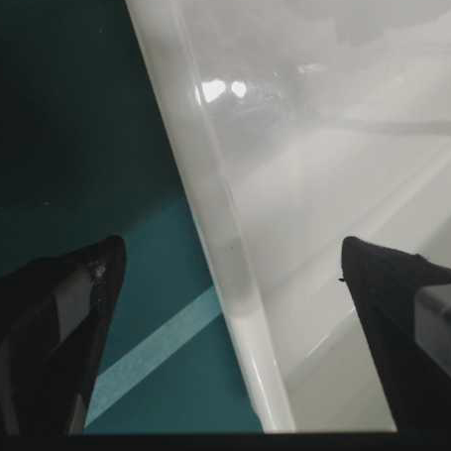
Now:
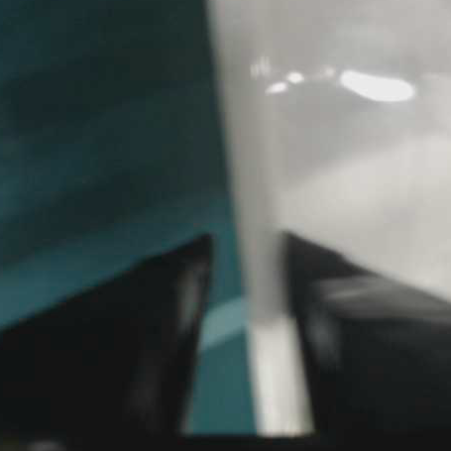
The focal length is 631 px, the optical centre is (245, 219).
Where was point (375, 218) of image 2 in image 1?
[267, 200]
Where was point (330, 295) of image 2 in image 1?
moved
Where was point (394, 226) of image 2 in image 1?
[284, 203]
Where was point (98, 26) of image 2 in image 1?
out of view
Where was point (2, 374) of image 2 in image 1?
on the gripper
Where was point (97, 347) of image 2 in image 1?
on the gripper
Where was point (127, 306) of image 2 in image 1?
on the gripper
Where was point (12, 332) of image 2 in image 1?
on the gripper
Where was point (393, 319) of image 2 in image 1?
on the gripper
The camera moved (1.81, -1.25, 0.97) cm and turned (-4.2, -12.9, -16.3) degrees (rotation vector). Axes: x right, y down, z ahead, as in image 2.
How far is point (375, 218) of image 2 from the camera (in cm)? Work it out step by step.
Same point in image 1: (267, 200)
Lens distortion: small
Without the rotation = (267, 200) rotated by (4.2, 12.9, 16.3) degrees = (423, 180)
Parallax in x = 423 - 375 = 48 px
Pixels from centre = 423 - 245 = 178 px
Depth = (focal length * move right - pixels from centre * move ahead) / parallax = (631 * 1.81 - 178 * 0.97) / 48 = (1142.11 - 172.66) / 48 = 969.45 / 48 = 20.2 cm
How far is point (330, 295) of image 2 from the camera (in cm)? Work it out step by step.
Same point in image 1: it moved, so can't triangulate
Depth: about 13.0 cm
